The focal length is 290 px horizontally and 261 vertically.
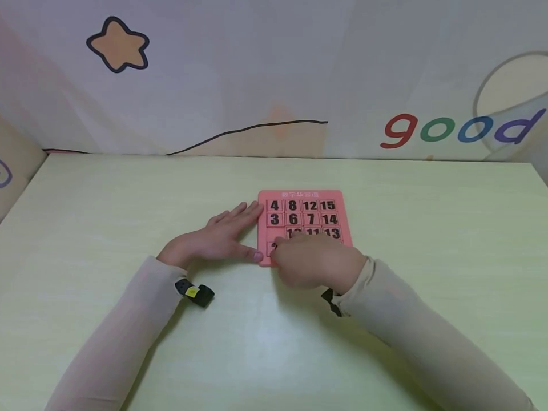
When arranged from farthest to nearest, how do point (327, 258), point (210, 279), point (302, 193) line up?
point (302, 193)
point (210, 279)
point (327, 258)

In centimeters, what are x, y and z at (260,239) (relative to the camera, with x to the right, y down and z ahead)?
(-2.4, 6.3, 49.0)

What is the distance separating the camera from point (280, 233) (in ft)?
1.626

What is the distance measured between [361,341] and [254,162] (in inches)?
15.97

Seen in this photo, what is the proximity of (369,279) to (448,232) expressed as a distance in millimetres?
281

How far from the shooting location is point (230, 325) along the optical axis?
1.350ft

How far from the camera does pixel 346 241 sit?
491 mm

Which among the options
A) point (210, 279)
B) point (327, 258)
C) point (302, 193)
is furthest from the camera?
point (302, 193)

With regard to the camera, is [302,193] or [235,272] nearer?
[235,272]

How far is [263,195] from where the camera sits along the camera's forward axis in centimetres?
54.4

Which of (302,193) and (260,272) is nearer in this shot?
(260,272)

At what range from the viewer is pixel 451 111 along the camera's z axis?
0.543 m

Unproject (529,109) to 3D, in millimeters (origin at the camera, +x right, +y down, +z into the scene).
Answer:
(434, -181, 531)

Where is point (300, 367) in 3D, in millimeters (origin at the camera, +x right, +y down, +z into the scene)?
(33, 232, 380)

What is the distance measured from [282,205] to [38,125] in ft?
1.843

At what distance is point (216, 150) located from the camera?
616mm

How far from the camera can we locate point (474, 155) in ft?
2.027

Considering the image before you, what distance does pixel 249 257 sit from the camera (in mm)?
451

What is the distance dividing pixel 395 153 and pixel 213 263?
0.430 metres

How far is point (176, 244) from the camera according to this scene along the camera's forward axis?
400mm

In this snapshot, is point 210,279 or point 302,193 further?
point 302,193

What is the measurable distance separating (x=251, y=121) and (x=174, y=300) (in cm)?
38.5

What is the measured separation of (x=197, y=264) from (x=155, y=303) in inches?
4.41
